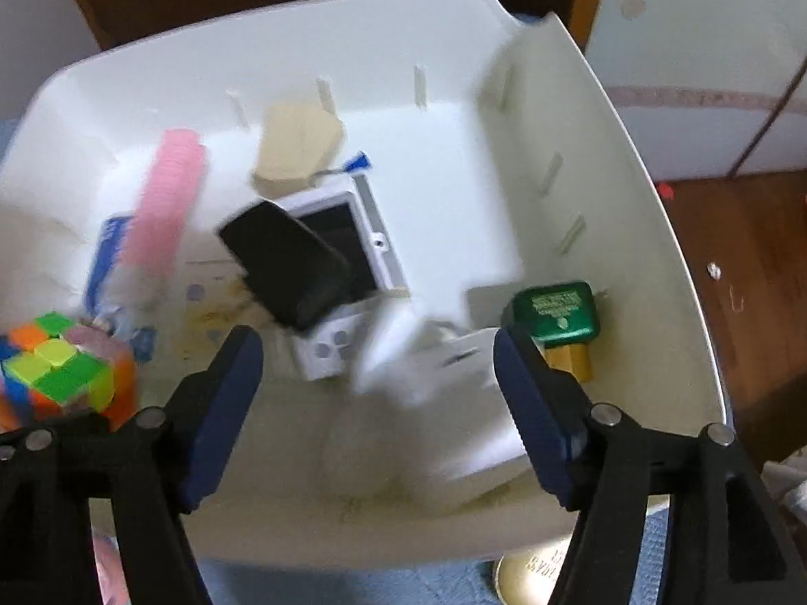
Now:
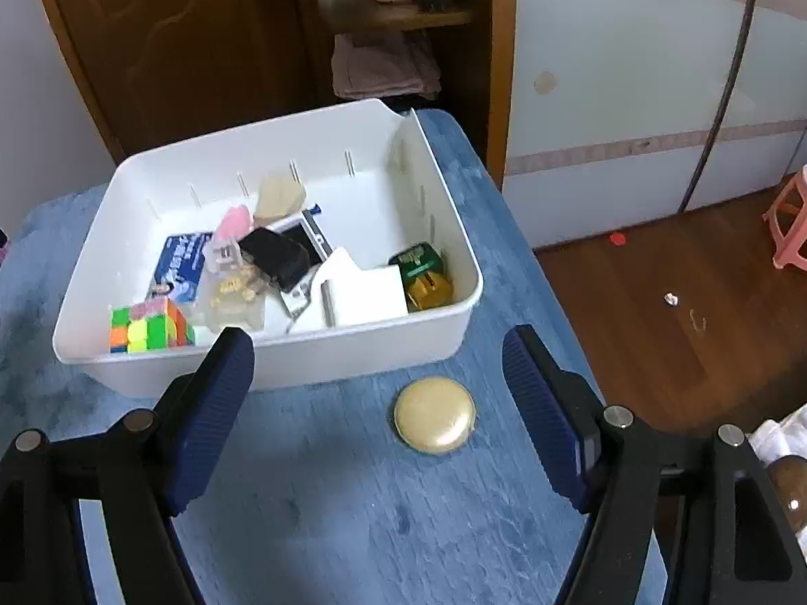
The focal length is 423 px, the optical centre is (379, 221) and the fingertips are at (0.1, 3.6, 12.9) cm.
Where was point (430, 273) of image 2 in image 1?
[590, 340]
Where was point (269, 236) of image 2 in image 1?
[279, 228]
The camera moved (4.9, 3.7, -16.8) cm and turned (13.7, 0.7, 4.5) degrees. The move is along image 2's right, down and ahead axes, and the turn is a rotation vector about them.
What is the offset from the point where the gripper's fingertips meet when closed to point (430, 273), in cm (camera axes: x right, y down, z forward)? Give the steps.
Same point in image 1: (590, 340)
Lens distortion: too large to triangulate
Estimated depth ≈ 30.5 cm
Right of the camera = (x - centre x) · depth / focal length = (430 - 379) · 30.5 / 423 = 3.7 cm
Down from the camera = (y - centre y) · depth / focal length = (273 - 221) · 30.5 / 423 = 3.7 cm
Offset = (right, down, depth) - fingertips = (3.7, 3.7, 30.5) - (0.1, 3.6, 12.9) = (3.6, 0.1, 17.6) cm
If I closed now, would that point be between the fingertips? no
